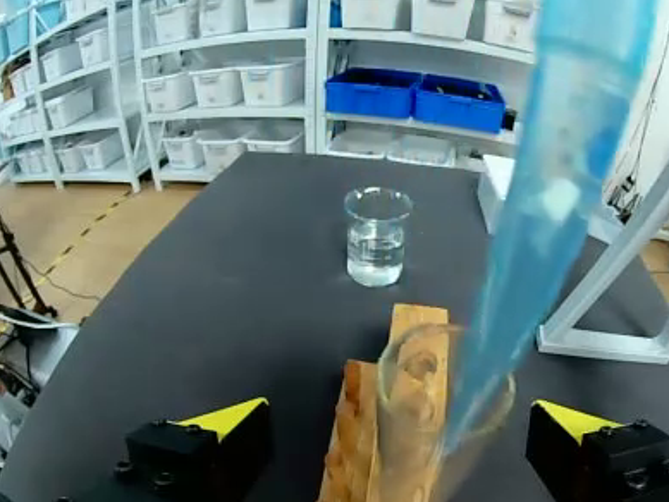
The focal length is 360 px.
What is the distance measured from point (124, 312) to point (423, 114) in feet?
4.96

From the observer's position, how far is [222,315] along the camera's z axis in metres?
0.34

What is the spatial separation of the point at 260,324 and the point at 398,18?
1603mm

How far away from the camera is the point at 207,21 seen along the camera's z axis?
1.63m

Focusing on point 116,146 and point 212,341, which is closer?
point 212,341

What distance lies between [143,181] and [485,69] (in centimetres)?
245.8

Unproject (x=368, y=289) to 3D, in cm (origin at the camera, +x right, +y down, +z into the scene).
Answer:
(3.5, 3.9, 36.8)

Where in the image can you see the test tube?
(408, 461)

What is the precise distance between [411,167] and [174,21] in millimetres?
1918

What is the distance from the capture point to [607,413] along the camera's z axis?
221 millimetres

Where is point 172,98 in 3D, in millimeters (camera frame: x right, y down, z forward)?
(-997, -902, 1887)

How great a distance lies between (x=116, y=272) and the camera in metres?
1.64

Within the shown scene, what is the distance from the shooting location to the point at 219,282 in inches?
15.17

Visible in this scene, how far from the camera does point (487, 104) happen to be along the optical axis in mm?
1414

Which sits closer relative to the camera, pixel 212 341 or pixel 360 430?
pixel 360 430

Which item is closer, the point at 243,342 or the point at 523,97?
the point at 243,342

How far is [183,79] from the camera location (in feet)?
6.09

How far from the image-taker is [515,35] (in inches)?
48.46
